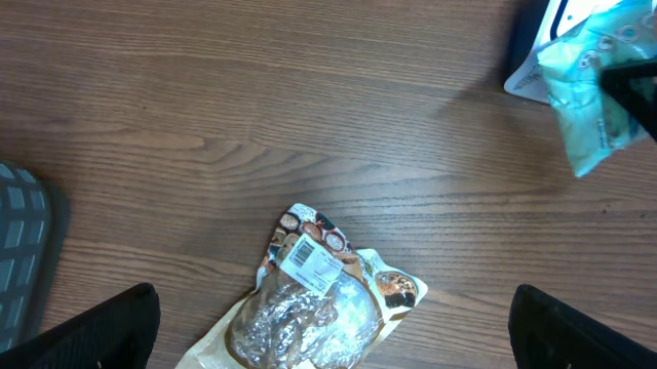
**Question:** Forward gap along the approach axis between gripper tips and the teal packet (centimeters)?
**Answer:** 18.1 centimeters

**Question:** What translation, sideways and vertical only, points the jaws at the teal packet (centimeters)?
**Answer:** 19.5 centimeters right, then 6.2 centimeters up

